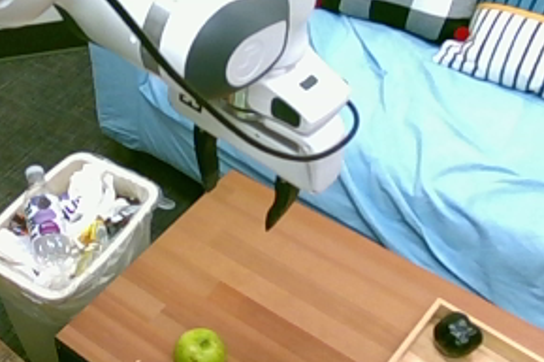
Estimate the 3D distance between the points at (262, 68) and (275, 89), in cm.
6.6
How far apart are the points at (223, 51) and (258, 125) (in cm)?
18.1
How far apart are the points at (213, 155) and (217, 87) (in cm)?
24.3
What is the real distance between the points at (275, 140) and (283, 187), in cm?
6.2
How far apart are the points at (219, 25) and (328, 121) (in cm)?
18.2
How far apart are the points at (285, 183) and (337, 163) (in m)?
0.06
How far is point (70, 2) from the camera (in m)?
0.41
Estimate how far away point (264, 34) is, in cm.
58.1
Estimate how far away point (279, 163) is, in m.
0.74
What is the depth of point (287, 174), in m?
0.75
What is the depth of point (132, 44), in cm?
60.6
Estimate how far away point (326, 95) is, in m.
0.67
